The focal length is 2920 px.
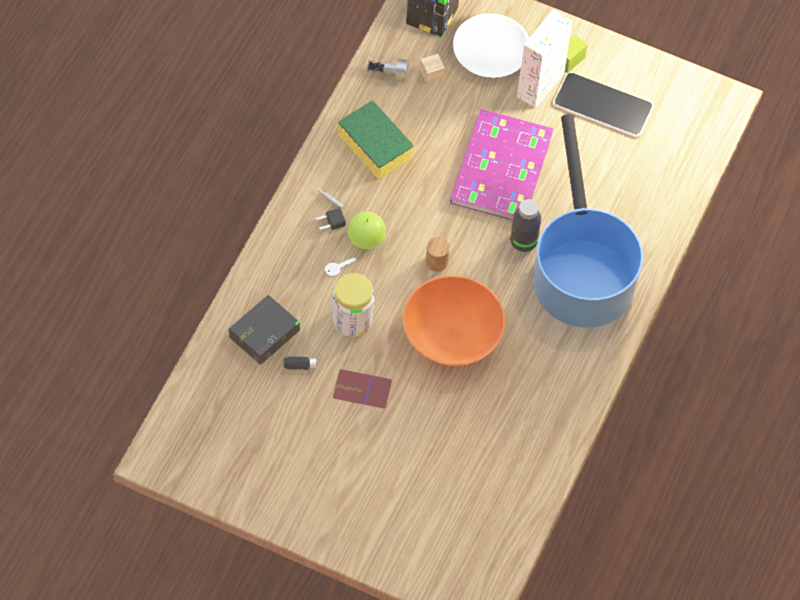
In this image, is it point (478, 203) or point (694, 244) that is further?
point (694, 244)

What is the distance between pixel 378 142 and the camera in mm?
4821

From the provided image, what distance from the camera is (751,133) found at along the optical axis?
5.838 m

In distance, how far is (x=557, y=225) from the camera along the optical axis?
15.475ft

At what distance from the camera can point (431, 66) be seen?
4.910 m

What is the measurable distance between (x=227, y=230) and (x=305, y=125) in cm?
28.8

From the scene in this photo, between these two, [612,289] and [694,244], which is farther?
[694,244]

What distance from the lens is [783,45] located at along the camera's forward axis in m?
5.948

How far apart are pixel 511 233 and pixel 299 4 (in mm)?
1344

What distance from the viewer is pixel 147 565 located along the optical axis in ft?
17.447

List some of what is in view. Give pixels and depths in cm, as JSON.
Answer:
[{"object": "box", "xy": [264, 329], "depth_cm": 464.8}, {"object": "sponge", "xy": [375, 139], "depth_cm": 482.4}]

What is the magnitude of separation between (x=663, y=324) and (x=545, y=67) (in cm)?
93.3

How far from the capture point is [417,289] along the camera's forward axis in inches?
183.93

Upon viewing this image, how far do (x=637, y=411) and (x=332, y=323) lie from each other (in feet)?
3.330

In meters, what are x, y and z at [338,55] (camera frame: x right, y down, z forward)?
(-0.124, -0.493, 5.891)

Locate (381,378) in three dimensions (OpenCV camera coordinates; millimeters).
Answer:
(-29, 125, 4646)

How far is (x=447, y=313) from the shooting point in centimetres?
470.5

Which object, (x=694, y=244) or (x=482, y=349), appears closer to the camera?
(x=482, y=349)
